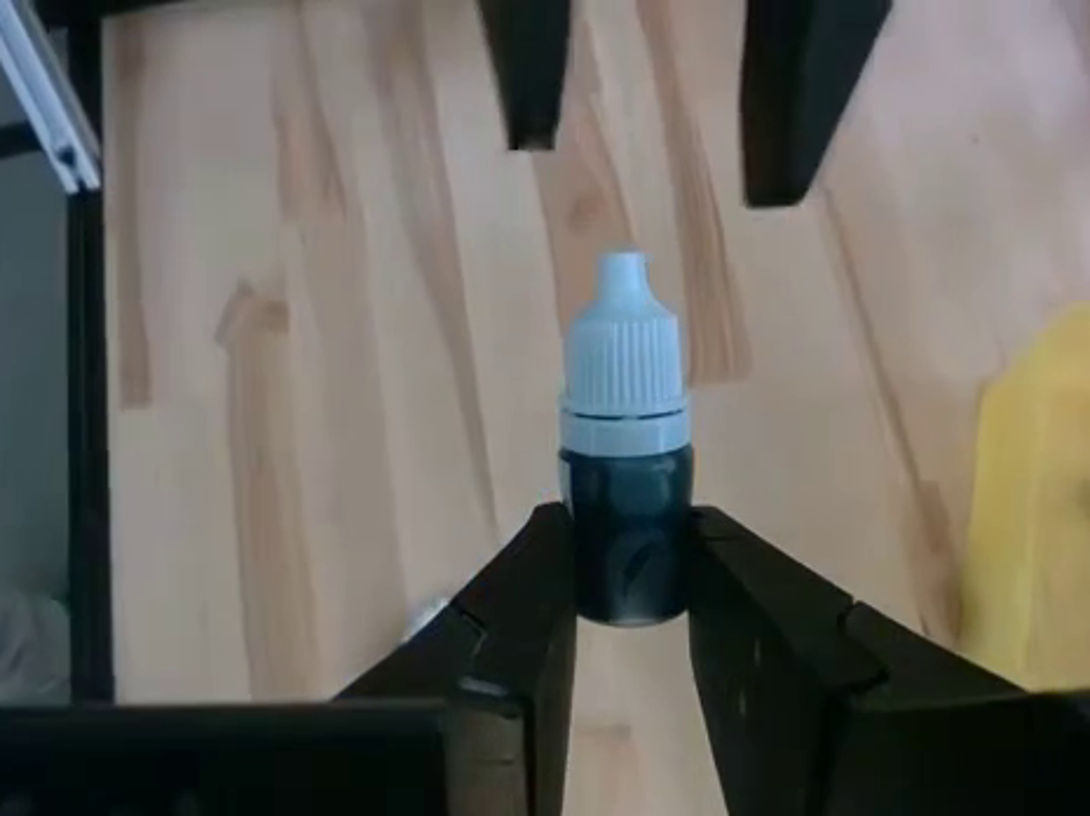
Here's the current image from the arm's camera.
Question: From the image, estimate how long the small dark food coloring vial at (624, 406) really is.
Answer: 48 mm

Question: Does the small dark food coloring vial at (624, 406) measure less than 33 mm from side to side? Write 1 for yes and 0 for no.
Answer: 1

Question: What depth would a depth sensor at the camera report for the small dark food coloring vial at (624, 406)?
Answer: 95 mm

